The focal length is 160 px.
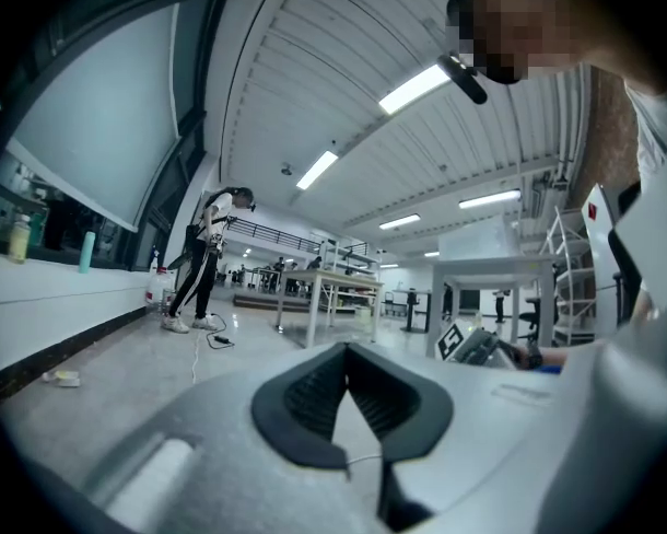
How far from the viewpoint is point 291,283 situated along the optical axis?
438.5cm

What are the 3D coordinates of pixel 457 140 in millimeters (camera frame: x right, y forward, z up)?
(1731, 1616, 1773)

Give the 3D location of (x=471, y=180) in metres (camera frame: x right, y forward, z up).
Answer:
(2.432, 2.171, 1.530)

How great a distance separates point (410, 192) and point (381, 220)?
1.142m

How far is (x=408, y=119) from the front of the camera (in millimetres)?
1562

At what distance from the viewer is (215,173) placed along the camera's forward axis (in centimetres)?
247.4

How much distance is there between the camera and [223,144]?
203.2 cm

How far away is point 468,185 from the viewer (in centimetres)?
223.2

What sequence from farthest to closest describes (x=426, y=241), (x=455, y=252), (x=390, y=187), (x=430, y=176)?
(x=426, y=241), (x=390, y=187), (x=430, y=176), (x=455, y=252)

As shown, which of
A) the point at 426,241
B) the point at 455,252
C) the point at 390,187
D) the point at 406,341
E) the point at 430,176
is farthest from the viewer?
the point at 426,241

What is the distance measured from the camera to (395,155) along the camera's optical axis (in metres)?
2.217

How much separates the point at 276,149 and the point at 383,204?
2.533 m

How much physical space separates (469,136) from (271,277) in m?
4.901

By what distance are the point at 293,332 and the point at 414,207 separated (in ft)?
11.619

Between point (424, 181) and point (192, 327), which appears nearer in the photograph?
point (192, 327)

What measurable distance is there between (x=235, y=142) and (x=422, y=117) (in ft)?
9.492

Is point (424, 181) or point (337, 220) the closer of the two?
point (424, 181)

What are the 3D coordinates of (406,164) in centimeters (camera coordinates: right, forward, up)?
(120.4, 234.4, 170.7)

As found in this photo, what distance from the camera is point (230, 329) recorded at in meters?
1.451

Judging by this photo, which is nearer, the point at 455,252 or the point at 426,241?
the point at 455,252

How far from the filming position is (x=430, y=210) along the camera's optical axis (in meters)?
3.436

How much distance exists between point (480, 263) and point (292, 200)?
13.503ft

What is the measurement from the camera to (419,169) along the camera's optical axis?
236.2 cm
